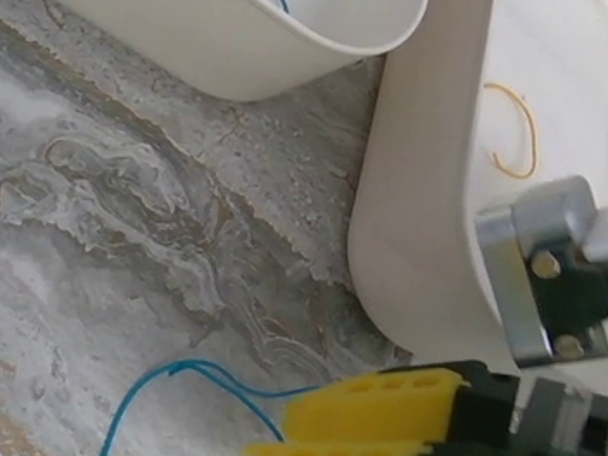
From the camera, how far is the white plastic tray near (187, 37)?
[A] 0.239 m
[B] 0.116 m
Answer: [A]
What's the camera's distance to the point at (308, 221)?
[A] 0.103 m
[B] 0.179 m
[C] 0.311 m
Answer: [C]
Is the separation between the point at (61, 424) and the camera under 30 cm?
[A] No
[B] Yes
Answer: [B]
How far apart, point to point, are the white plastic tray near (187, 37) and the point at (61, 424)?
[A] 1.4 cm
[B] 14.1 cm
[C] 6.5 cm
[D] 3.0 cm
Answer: [B]
